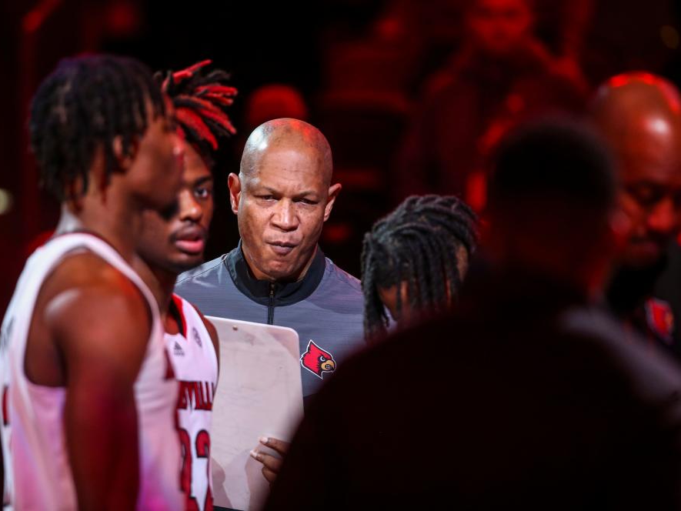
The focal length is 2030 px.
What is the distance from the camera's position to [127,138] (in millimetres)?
4439

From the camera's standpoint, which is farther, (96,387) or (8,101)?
(8,101)

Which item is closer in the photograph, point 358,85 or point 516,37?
point 516,37

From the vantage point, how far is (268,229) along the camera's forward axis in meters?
7.09

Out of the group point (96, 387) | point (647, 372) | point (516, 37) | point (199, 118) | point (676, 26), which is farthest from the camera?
point (676, 26)

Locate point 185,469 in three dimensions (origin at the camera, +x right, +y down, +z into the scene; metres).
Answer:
(-0.36, 0.50, 4.76)

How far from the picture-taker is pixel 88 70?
4518 millimetres

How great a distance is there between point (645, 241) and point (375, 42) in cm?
1184

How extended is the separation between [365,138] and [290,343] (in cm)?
865

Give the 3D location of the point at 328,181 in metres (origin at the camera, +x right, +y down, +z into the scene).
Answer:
(-0.04, -0.27, 7.30)

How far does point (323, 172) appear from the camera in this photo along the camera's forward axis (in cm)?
725

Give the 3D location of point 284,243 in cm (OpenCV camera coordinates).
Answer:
(-20, -4, 713)

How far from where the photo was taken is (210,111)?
19.6 feet

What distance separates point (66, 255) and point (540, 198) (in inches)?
47.5

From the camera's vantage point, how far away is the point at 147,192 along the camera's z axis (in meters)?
4.53

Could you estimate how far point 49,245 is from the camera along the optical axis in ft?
14.4

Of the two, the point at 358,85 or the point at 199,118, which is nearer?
the point at 199,118

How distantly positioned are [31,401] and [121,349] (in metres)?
0.27

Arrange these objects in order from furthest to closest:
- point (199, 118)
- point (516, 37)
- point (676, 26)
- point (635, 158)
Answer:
point (676, 26)
point (516, 37)
point (199, 118)
point (635, 158)

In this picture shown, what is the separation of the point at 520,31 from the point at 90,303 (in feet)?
27.0

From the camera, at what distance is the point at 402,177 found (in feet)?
40.2

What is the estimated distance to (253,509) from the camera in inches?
242

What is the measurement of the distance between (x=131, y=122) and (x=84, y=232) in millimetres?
265
